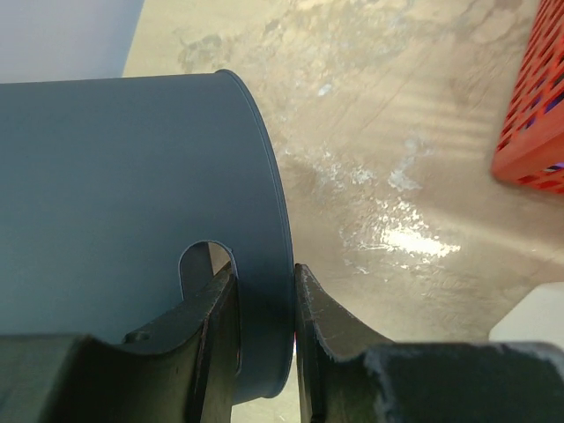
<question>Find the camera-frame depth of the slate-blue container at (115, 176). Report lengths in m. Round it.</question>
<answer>Roughly 0.11 metres.</answer>
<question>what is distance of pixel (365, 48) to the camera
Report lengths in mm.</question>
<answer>Roughly 355 millimetres.</answer>
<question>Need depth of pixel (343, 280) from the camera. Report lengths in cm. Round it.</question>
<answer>Roughly 34 centimetres.</answer>
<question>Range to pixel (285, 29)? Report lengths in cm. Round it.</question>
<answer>Roughly 38 centimetres.</answer>
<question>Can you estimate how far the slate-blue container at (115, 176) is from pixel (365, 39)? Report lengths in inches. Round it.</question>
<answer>Roughly 13 inches.</answer>
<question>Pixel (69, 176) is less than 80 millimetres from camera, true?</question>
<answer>No.</answer>
